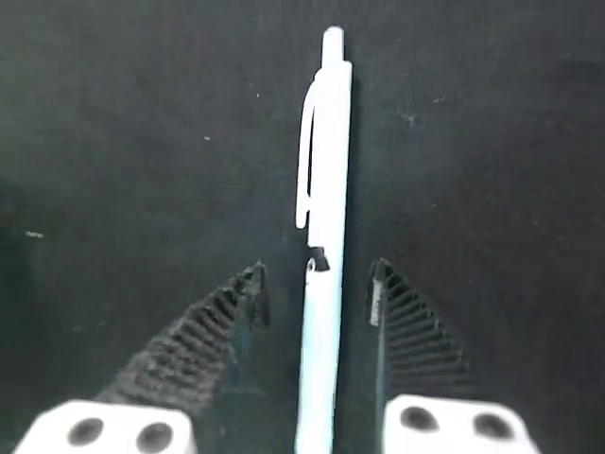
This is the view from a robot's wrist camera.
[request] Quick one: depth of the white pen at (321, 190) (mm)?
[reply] ~135 millimeters
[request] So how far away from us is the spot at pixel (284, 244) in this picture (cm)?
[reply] ~14.2 centimeters
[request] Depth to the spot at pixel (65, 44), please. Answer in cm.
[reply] ~14.3 centimeters
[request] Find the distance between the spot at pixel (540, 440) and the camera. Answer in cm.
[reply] ~14.2 centimeters
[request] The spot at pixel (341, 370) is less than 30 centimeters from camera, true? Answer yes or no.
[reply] yes
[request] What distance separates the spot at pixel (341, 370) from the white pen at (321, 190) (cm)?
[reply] ~6.1 centimeters
